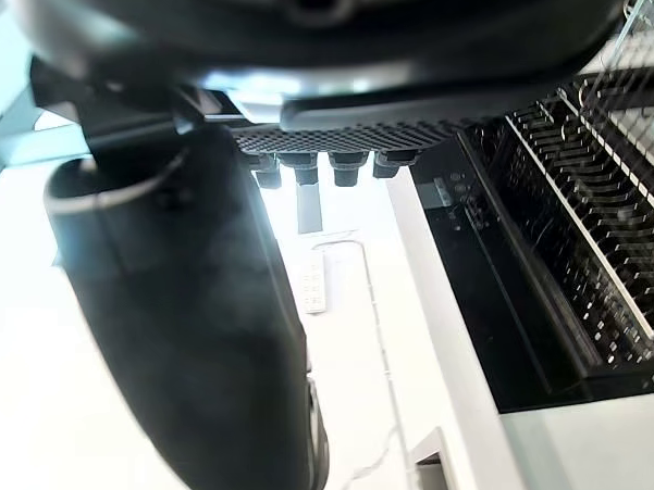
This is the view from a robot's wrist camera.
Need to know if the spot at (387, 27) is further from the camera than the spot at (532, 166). nope
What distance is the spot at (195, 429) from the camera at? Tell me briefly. Its depth is about 2.5 in.
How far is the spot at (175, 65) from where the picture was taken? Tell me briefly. Around 1.8 in.
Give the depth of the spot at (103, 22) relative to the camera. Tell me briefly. It's roughly 1.6 in from the lens.
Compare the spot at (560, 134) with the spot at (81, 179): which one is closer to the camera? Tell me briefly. Pretty sure it's the spot at (81, 179).
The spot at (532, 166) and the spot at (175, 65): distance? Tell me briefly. That's roughly 24.2 in.
